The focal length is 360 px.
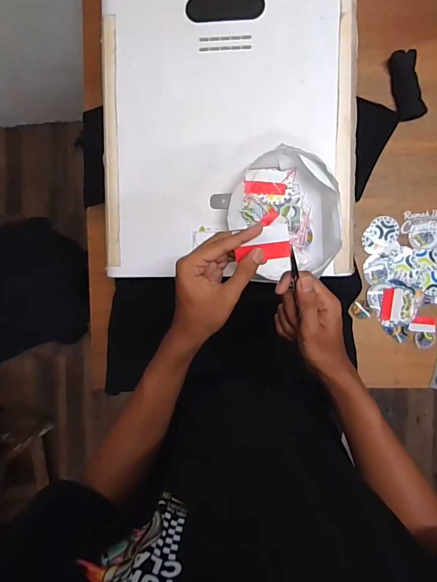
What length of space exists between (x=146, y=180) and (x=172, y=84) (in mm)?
157

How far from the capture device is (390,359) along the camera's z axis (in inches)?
28.88

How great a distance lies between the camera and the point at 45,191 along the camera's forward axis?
1.63 meters

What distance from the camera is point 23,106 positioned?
1.63 m

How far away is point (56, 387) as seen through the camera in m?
1.59

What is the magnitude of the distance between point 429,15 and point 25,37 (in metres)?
1.51

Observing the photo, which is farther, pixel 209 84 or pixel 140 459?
pixel 209 84

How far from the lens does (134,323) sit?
762 mm

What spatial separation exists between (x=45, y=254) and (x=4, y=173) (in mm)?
1038

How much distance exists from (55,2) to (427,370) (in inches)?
71.70

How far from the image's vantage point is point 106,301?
73.9 centimetres

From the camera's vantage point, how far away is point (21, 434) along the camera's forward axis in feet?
5.09

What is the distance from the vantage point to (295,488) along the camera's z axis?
700 mm

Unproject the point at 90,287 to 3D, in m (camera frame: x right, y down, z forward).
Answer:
(-0.271, -0.008, 0.767)

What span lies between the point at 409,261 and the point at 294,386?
1.113 ft

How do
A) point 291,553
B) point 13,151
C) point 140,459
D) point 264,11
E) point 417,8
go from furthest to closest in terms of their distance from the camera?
point 13,151 > point 417,8 > point 291,553 > point 264,11 > point 140,459

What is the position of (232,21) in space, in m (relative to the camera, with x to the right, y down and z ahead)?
(0.022, -0.425, 0.572)

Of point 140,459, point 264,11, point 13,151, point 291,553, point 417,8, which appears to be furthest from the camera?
point 13,151

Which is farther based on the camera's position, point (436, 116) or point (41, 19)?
point (41, 19)

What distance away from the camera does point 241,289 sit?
0.39 m

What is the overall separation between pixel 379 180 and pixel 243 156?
0.32m

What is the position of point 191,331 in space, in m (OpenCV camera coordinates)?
(-0.030, 0.044, 0.398)

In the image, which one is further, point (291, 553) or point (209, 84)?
point (291, 553)
